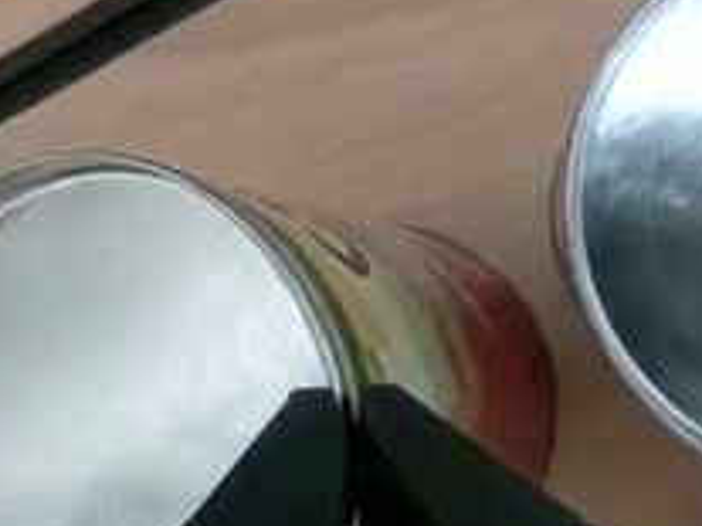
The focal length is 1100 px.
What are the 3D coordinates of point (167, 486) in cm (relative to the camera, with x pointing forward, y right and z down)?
(12.4, -2.1, 2.5)

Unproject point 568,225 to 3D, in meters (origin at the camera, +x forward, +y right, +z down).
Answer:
(0.131, 0.025, -0.004)

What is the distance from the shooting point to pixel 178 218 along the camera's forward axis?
12.3 centimetres

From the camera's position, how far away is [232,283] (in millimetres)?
122

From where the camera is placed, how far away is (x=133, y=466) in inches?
4.92

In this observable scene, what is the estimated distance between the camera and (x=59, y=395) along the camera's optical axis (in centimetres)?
12.7

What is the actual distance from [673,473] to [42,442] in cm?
14.0

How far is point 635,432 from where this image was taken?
22.5 centimetres

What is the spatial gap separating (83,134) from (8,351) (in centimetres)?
12.1

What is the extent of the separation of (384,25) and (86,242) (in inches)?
4.83

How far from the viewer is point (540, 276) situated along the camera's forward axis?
228 millimetres

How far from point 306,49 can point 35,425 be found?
127 mm

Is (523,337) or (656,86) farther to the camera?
(523,337)

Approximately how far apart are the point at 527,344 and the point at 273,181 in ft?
0.208

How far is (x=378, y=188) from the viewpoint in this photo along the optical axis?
0.233 metres

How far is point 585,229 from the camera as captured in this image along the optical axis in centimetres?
13.0

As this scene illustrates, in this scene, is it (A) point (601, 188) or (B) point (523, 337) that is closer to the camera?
(A) point (601, 188)

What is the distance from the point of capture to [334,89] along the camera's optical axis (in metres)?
0.233

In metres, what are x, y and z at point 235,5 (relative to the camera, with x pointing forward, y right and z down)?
(0.235, -0.025, -0.056)
